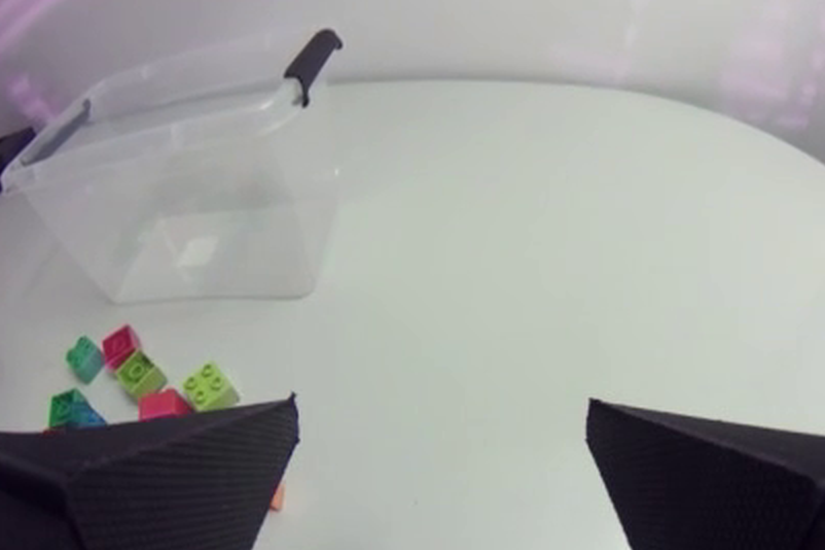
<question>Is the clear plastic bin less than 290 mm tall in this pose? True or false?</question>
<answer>true</answer>
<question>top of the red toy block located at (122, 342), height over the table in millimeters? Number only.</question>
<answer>22</answer>
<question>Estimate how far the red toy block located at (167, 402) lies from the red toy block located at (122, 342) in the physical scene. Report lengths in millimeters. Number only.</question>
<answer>102</answer>
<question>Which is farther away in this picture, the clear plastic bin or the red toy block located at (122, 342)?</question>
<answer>red toy block</answer>
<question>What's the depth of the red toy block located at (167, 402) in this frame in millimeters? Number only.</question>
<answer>275</answer>
